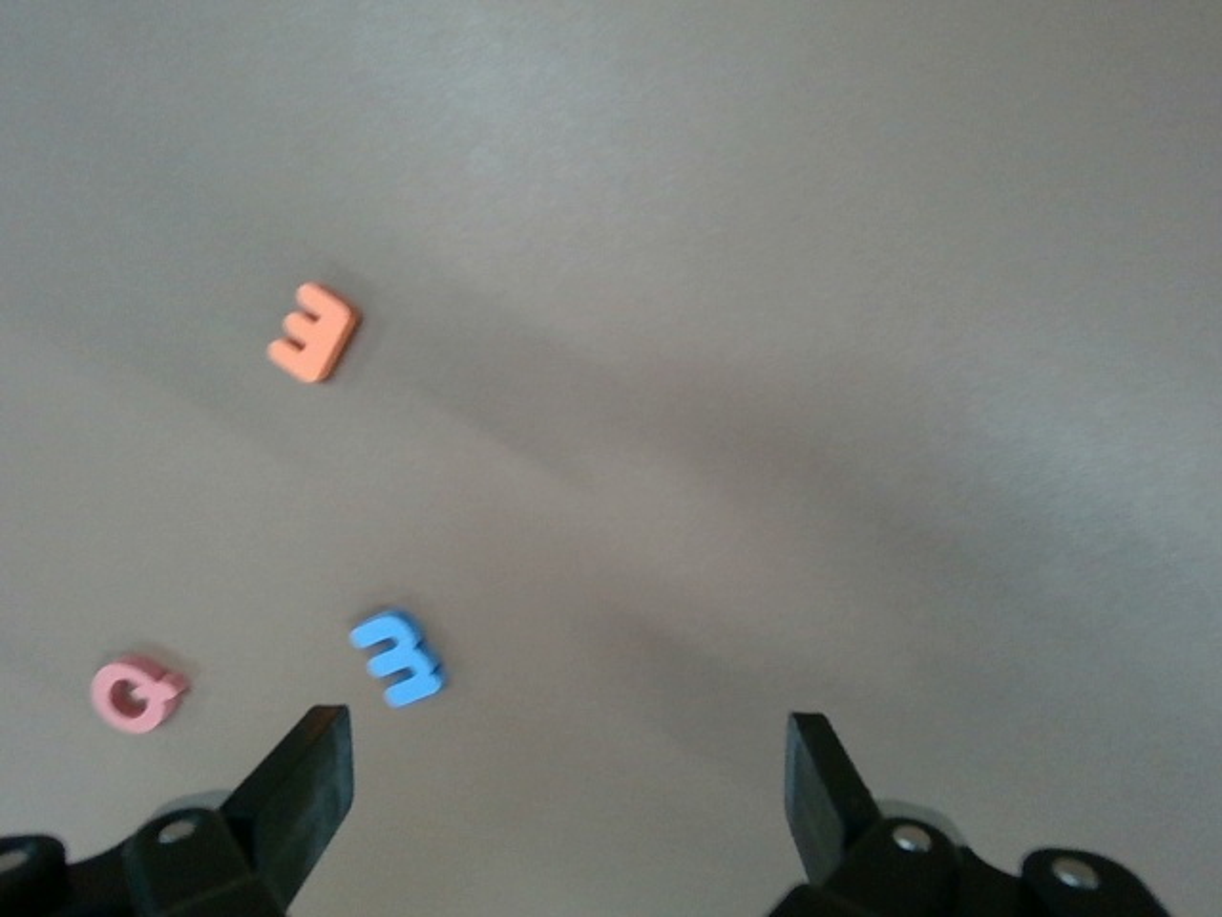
Prompt: Could you tell me how long the orange letter near (312, 331) is in the real world?
Response: Approximately 1.3 inches

Prompt: I'm curious how long the blue letter near (398, 658) is.
Response: Approximately 1.5 inches

Prompt: Planning a pinch grasp on the pink letter near (134, 694): how wide is it?
Response: Approximately 1.3 inches

Prompt: Tell me: the orange letter near (312, 331) or the pink letter near (134, 694), which is nearer the camera?
Response: The orange letter

Prompt: Give me the width of the orange letter near (312, 331), please.
Response: Approximately 0.9 inches

Prompt: How wide do my fingers need to spread to hold the blue letter near (398, 658)?
Response: Approximately 1.0 inches

